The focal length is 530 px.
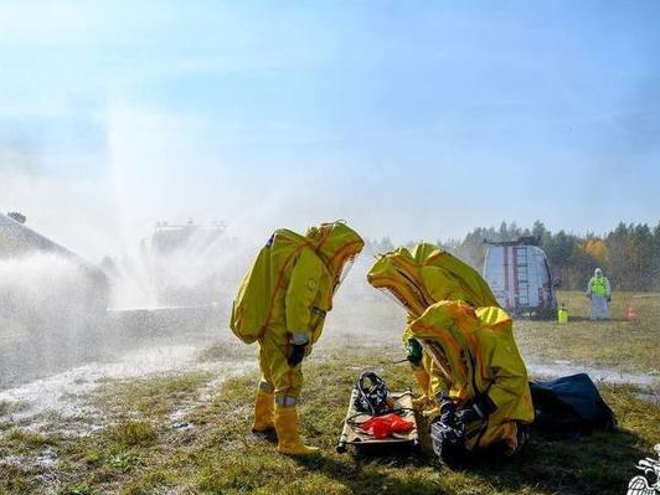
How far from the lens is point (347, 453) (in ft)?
16.3

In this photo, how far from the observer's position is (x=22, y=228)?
55.5 feet

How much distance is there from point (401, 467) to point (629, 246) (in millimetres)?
81576

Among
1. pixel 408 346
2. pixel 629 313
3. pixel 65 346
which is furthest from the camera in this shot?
pixel 629 313

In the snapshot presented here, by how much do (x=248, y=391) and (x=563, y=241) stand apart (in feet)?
271

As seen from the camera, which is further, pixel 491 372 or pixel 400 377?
pixel 400 377

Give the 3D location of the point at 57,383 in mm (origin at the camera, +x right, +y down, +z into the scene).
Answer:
(-4634, 2329, 8648)

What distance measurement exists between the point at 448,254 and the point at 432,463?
92.9 inches

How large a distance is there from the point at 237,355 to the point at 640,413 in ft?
25.3

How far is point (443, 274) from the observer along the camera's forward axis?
19.1 ft

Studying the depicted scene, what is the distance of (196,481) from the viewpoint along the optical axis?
4.23 meters

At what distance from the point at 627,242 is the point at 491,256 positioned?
65562 millimetres

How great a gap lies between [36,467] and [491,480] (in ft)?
13.0

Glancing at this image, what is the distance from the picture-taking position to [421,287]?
19.4 feet

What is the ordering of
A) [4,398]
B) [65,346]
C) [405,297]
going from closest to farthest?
[405,297] → [4,398] → [65,346]

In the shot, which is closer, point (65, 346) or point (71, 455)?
point (71, 455)

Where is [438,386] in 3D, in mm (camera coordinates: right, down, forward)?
(1119, 1457, 5677)

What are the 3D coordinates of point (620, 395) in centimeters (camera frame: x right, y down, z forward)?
(378, 194, 735)

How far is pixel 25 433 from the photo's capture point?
5578 millimetres

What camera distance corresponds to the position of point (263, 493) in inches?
155

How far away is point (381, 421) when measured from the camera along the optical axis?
5130 mm

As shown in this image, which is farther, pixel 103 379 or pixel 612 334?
pixel 612 334

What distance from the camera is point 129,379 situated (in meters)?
9.08
